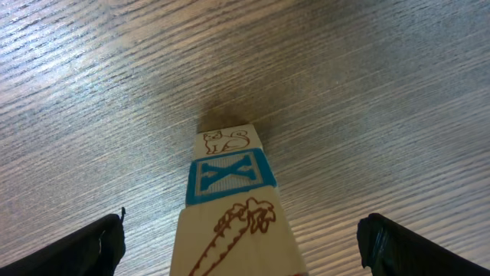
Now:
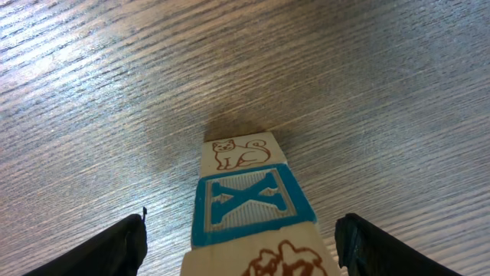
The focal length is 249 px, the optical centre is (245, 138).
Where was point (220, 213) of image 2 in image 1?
[207, 183]
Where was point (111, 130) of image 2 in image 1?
[118, 125]
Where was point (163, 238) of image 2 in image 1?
[163, 217]
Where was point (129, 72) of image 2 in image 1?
[133, 76]
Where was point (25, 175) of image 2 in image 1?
[47, 163]
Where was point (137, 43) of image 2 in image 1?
[139, 52]
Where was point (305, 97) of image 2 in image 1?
[281, 94]
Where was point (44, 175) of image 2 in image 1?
[62, 163]
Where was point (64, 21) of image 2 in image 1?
[80, 36]
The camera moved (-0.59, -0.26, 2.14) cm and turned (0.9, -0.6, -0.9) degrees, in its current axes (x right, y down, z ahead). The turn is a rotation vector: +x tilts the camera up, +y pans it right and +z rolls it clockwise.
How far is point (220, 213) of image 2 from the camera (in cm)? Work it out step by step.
Same point in image 1: (207, 183)
Lens distortion: small
Without the rotation = (207, 183) rotated by (-0.9, 0.6, 0.9) degrees = (209, 186)
Disparity in y = 186 - 213 = -27 px
Pixels from centre = 186 - 138 = 48 px
Depth = (focal length × move down - pixels from centre × move ahead) / disparity = (249 × (-0.26) - 48 × 2.14) / (-27) = (-64.74 - 102.72) / (-27) = -167.46 / (-27) = 6.2 cm
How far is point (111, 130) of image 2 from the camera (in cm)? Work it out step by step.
Same point in image 1: (118, 125)
Lens distortion: small
Without the rotation = (118, 125) rotated by (-0.9, 0.6, 0.9) degrees = (122, 127)
Disparity in x = 122 - 111 = 11 px
Pixels from centre = 122 - 245 = -123 px
Depth = (focal length × move right - pixels from centre × move ahead) / disparity = (249 × (-0.59) - (-123) × 2.14) / 11 = (-146.91 - (-263.22)) / 11 = 116.31 / 11 = 10.6 cm
